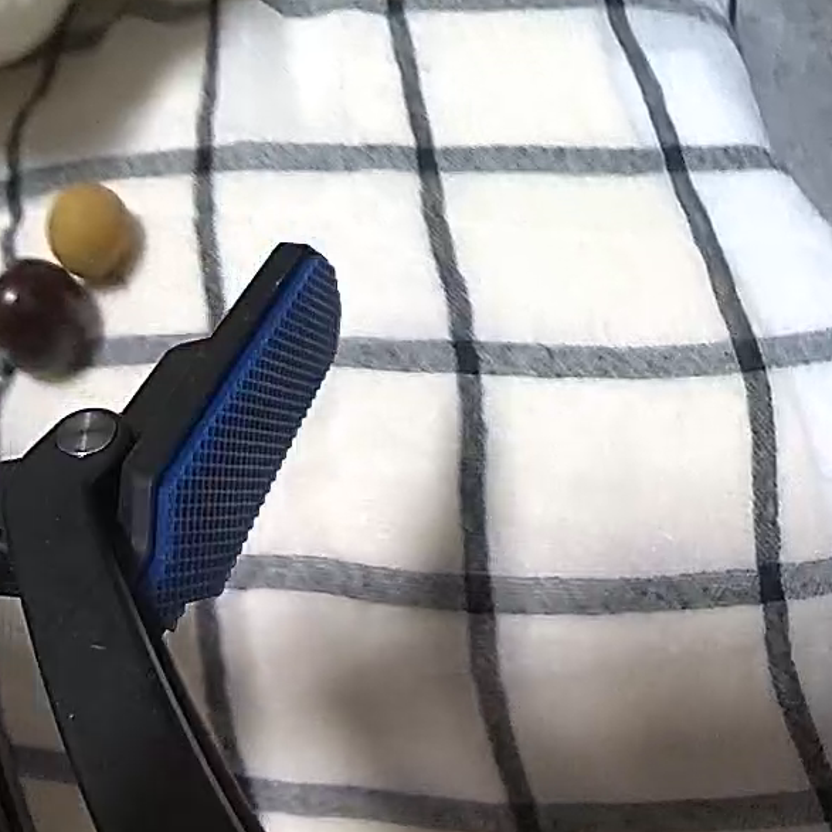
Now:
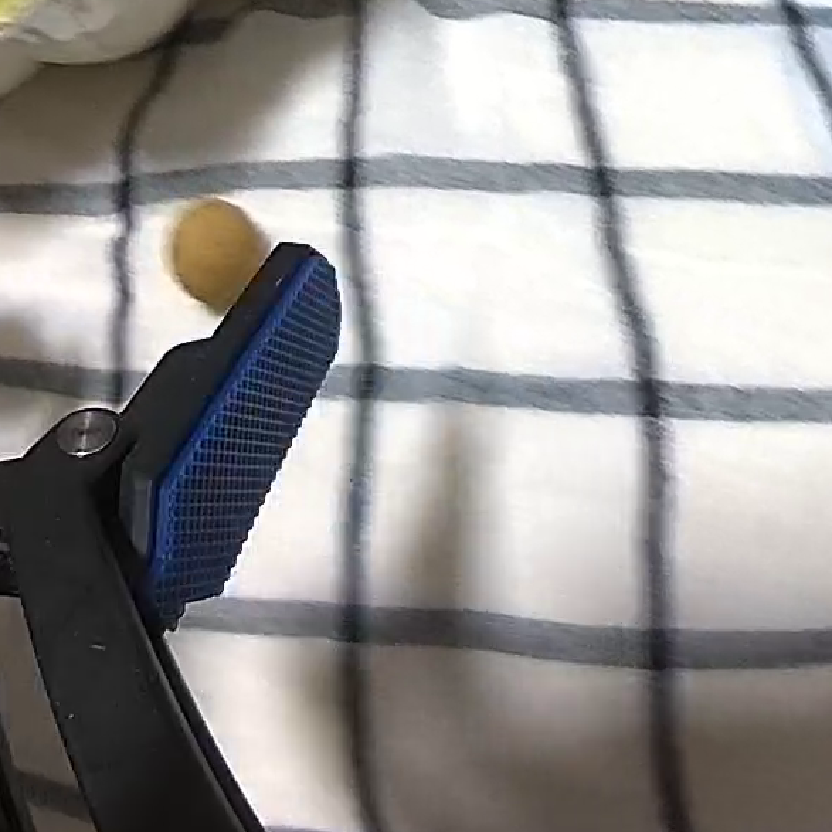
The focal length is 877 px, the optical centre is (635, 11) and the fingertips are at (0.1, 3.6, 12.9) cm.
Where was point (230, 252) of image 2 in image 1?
[101, 235]
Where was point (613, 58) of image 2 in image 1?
[443, 46]
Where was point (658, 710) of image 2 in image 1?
[484, 653]
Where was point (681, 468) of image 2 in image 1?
[497, 423]
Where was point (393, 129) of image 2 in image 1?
[242, 119]
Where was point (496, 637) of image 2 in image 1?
[329, 581]
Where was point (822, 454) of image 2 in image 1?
[631, 409]
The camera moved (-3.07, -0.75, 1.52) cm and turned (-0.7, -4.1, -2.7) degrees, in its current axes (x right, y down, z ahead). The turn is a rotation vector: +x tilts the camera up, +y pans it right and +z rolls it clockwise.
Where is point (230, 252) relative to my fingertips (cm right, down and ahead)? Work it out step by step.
In image 1: (101, 235)
Lens distortion: too large to triangulate
Depth by eye ≈ 16.8 cm
Right of the camera ≈ -8.7 cm
Down from the camera ≈ 5.2 cm
Offset = (right, down, depth) - fingertips = (-8.7, 5.2, 16.8) - (0.1, 3.6, 12.9) = (-8.8, 1.6, 3.9) cm
Would the fingertips close on that exact spot? no
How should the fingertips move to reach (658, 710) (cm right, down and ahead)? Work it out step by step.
In image 1: (484, 653)
Lens distortion: too large to triangulate
Depth by eye ≈ 12.8 cm
Right of the camera ≈ 0.4 cm
Down from the camera ≈ 13.4 cm
Offset = (right, down, depth) - fingertips = (0.4, 13.4, 12.8) - (0.1, 3.6, 12.9) = (0.3, 9.8, -0.1) cm
Would the fingertips close on that exact spot? no
